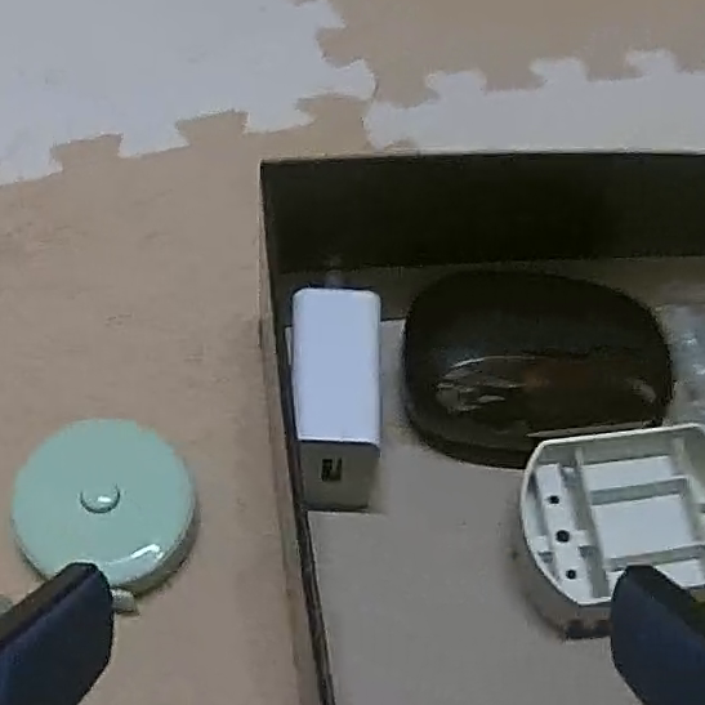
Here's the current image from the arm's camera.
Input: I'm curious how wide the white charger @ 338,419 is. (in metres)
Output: 0.021 m
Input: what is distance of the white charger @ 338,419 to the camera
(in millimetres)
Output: 235 mm
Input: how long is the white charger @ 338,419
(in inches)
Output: 2.3 in
